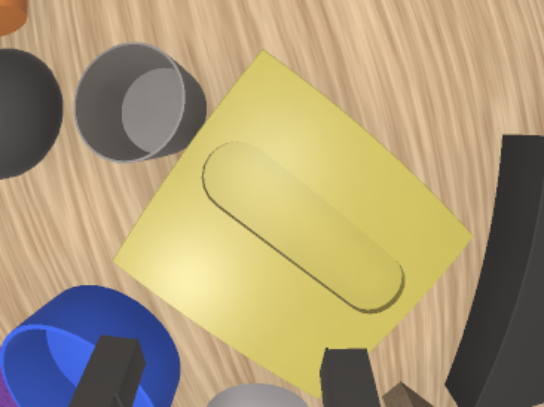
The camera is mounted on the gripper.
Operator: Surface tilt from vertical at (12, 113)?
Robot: 37°
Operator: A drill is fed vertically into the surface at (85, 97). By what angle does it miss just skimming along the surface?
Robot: 0°
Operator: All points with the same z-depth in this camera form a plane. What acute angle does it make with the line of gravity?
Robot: 80°
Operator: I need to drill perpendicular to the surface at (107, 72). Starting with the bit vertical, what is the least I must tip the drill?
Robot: 90°
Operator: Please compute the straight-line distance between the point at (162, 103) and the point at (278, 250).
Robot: 9cm
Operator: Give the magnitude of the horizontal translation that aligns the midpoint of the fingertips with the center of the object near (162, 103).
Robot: 10cm
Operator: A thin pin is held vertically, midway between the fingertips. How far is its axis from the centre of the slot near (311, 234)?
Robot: 5cm
